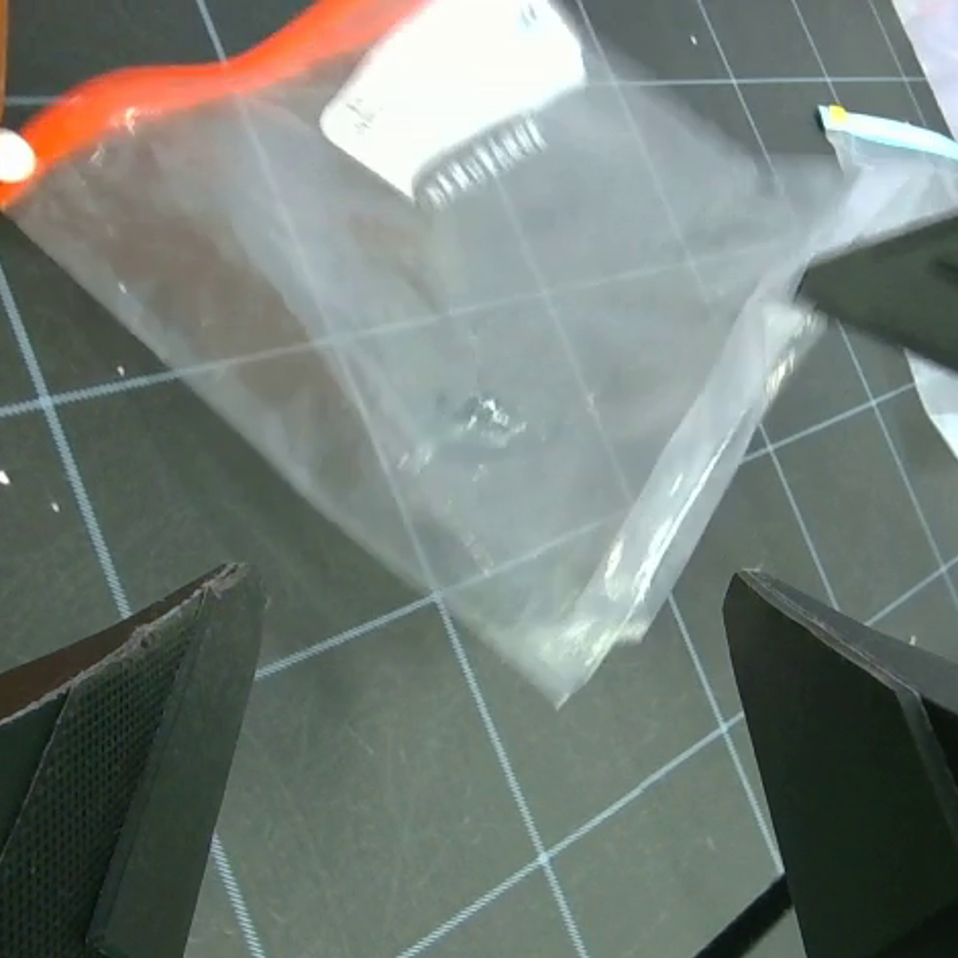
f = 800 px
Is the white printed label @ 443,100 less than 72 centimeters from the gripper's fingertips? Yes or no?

Yes.

